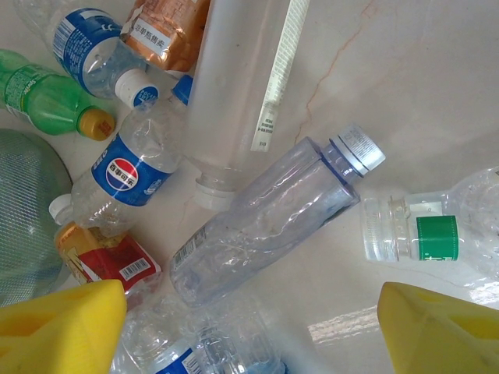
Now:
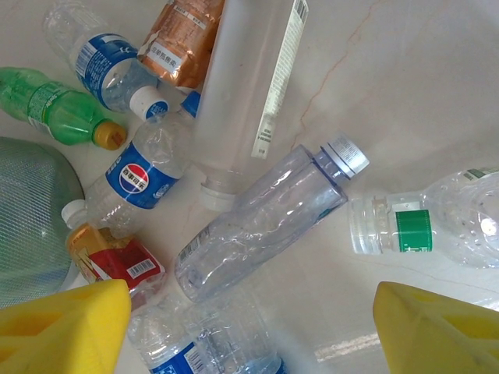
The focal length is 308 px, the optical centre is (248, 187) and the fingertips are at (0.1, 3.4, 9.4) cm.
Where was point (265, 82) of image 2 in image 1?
[266, 65]
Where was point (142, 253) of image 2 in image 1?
[135, 252]
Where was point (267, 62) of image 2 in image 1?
[268, 42]
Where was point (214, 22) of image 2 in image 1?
out of view
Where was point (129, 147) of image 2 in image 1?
[116, 140]
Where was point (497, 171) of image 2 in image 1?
out of view
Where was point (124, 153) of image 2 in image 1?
[110, 147]
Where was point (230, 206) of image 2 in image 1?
[228, 205]
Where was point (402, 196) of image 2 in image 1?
[424, 198]
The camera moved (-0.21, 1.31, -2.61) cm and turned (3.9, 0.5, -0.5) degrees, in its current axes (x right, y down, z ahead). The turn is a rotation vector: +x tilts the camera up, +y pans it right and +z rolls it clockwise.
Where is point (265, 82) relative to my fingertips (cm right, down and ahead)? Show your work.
Same point in image 1: (266, 65)
Lens distortion: small
Corrected for the turn = (266, 65) rotated by (-3.9, -0.5, 0.5) degrees = (264, 89)
Shift in y = 89 - 82 = 7 px, too small to triangulate
Depth by eye ~ 22.4 cm
Right of the camera = (x - centre x) * depth / focal length = (265 - 248) * 22.4 / 308 = 1.2 cm
Down from the camera = (y - centre y) * depth / focal length = (82 - 187) * 22.4 / 308 = -7.6 cm
Offset = (right, down, depth) - fingertips = (1.2, -7.6, 22.4) - (0.1, 3.4, 9.4) = (1.1, -11.0, 13.0) cm
If I closed now, would that point be between the fingertips? no
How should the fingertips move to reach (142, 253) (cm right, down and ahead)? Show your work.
Same point in image 1: (135, 252)
Lens distortion: small
Corrected for the turn = (135, 252) rotated by (-3.9, -0.5, 0.5) degrees = (129, 273)
Shift in y = 273 - 253 = 20 px
Pixels from centre = 273 - 187 = 86 px
Depth = (focal length * move down - pixels from centre * move ahead) / shift = (308 * 1.31 - 86 * (-2.61)) / 20 = (403.48 - (-224.46)) / 20 = 627.94 / 20 = 31.4 cm
Right of the camera = (x - centre x) * depth / focal length = (142 - 248) * 31.4 / 308 = -10.8 cm
Down from the camera = (y - centre y) * depth / focal length = (253 - 187) * 31.4 / 308 = 6.7 cm
Offset = (right, down, depth) - fingertips = (-10.8, 6.7, 31.4) - (0.1, 3.4, 9.4) = (-10.9, 3.3, 22.0) cm
If I closed now, would that point be between the fingertips? no
